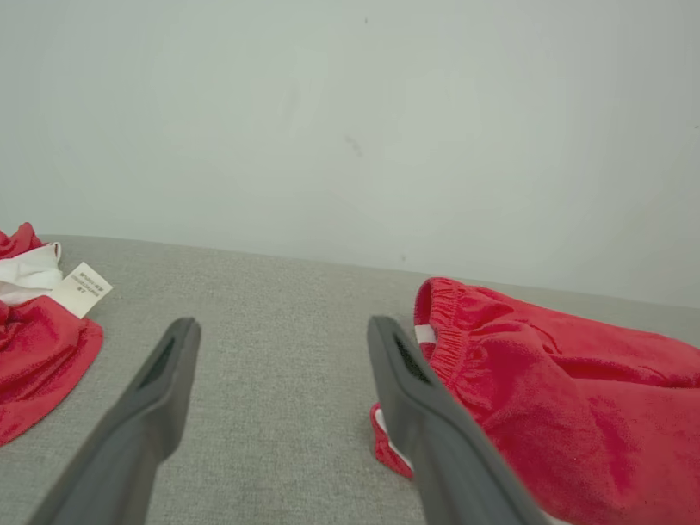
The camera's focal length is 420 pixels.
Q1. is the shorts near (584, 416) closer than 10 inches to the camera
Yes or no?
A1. Yes

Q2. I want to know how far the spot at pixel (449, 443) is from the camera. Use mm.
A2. 71 millimetres

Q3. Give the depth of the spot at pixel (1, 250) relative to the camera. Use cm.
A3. 27 centimetres

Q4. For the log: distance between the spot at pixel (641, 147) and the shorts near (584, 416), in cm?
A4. 71 centimetres

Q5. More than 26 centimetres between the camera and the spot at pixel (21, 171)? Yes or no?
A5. Yes

